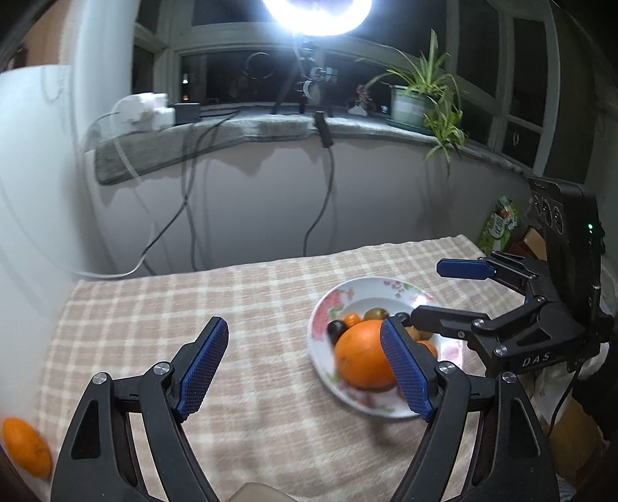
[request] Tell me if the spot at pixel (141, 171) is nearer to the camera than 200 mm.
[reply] nope
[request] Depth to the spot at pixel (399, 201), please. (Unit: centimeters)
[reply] About 55.1 cm.
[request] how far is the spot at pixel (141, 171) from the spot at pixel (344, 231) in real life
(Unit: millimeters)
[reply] Best guess: 464 mm.
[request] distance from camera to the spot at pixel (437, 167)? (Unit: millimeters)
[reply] Around 511 mm.
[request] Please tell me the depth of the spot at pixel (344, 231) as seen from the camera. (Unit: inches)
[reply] It's roughly 22.2 in from the lens.
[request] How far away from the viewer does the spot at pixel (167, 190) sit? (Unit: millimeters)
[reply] 386 mm or so.
